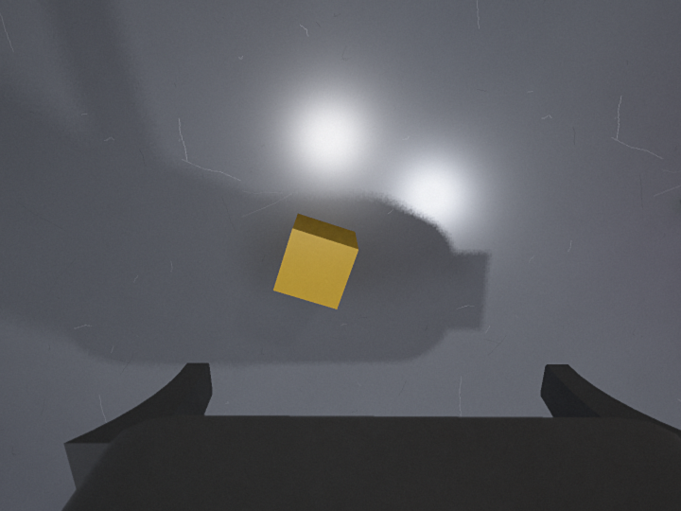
Tell me whether the cube sits left of the fingers. True or false?
True.
Tell me the sideways offset of point 640,90 relative to the end effector. Roughly is fine. Spell it out.
Ten centimetres right.
Which horizontal and vertical shift centers the end effector on point 221,179? Roughly is fine. Spell it out.
Six centimetres left / five centimetres up.
remaining TCP advance to point 221,179? Roughly is fine. Spell it out.
Five centimetres.
